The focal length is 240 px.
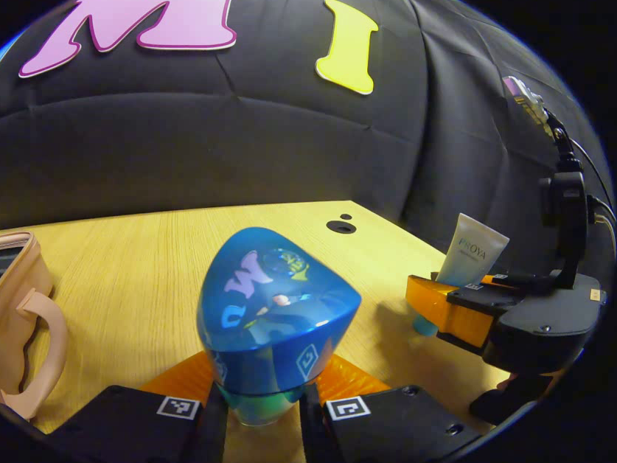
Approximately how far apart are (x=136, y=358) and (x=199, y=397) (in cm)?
12.7

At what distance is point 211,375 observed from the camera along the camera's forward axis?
0.09 meters

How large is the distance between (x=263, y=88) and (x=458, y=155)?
0.53 metres

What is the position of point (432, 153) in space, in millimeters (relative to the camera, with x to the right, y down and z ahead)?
(363, -248, 583)

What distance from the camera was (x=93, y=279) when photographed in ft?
0.64

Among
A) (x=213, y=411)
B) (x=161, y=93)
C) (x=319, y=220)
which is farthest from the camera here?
(x=319, y=220)

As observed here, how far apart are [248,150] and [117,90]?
0.862 ft

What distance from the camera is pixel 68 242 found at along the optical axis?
0.24 meters

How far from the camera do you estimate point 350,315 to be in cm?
6.9

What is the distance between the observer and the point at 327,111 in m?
0.41

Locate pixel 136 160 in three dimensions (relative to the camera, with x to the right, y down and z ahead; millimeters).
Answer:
(-272, -135, 296)

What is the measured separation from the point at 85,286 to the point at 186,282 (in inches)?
5.35

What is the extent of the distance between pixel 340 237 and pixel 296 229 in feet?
0.26

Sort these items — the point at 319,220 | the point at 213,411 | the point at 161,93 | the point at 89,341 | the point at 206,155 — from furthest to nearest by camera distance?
the point at 319,220 > the point at 206,155 > the point at 161,93 > the point at 89,341 > the point at 213,411

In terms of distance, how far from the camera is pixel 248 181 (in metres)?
0.44

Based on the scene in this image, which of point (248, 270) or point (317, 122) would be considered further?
point (317, 122)

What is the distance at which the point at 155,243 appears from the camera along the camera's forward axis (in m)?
0.30

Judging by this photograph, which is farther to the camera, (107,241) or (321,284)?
(107,241)

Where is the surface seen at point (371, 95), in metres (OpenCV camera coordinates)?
(0.153, -0.336, 0.432)

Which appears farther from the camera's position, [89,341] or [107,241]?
[107,241]

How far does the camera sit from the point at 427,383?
153mm

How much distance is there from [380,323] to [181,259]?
261 millimetres

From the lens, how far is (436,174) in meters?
0.59
